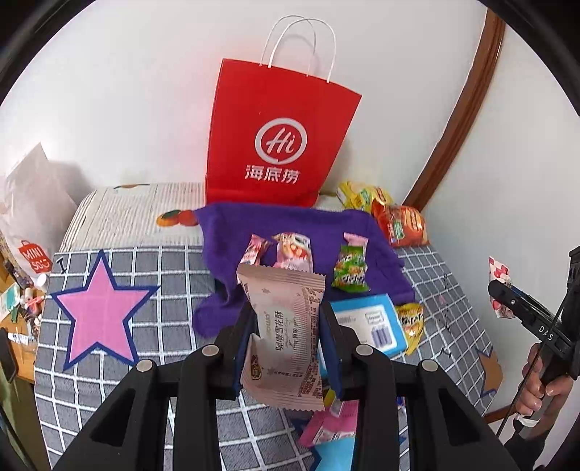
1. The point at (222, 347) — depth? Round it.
about 8 cm
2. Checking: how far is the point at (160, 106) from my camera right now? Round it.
about 30 cm
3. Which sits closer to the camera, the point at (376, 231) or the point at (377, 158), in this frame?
the point at (376, 231)
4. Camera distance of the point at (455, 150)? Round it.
about 52 cm
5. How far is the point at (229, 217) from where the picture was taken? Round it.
about 37 cm
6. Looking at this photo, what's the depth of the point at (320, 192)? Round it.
about 56 cm
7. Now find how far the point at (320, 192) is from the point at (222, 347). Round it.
about 54 cm
